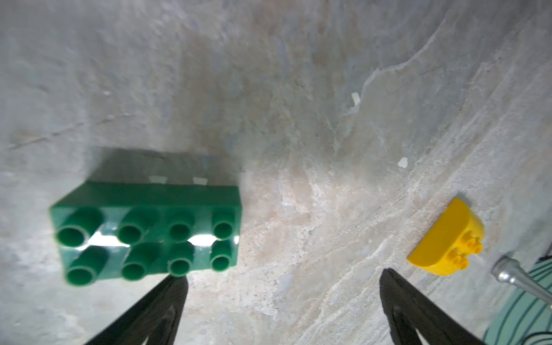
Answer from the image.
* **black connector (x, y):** Black connector not found.
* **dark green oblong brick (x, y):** column 146, row 230
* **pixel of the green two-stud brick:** Not in the image.
